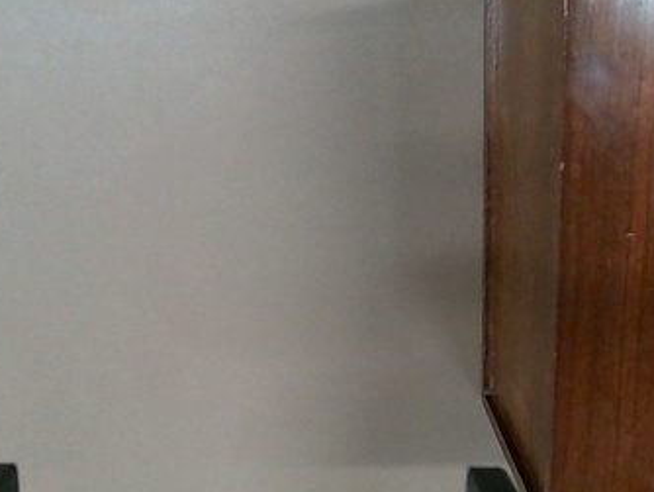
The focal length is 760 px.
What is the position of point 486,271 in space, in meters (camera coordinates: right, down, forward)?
(0.129, 0.020, 0.626)

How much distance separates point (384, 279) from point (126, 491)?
307mm

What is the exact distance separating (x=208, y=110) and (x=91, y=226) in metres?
0.141

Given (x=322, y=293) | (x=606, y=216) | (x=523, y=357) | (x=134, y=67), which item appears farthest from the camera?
(x=322, y=293)

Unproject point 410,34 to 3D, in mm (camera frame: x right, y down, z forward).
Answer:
(65, -166, 592)

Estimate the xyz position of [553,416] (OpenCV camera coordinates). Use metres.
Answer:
(0.128, 0.096, 0.440)

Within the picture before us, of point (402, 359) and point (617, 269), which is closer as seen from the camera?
point (617, 269)

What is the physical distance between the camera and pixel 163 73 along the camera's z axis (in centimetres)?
60.2

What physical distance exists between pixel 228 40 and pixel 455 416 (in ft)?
1.217

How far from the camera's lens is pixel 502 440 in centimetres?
58.2

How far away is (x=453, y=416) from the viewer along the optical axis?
0.668 metres

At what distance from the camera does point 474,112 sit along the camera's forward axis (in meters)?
0.606

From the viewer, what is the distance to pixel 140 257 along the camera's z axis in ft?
2.093

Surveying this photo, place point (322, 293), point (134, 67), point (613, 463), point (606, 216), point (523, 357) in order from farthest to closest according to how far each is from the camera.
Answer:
point (322, 293) > point (134, 67) > point (523, 357) > point (613, 463) > point (606, 216)

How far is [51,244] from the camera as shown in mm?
636

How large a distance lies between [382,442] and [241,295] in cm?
18.0

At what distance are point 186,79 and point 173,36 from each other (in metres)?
0.035

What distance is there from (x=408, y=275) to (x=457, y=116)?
0.446 feet

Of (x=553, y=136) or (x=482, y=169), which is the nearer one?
(x=553, y=136)

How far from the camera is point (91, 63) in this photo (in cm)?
60.0

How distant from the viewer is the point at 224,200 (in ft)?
2.053

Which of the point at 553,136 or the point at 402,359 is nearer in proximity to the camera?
the point at 553,136

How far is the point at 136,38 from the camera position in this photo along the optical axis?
0.595 meters
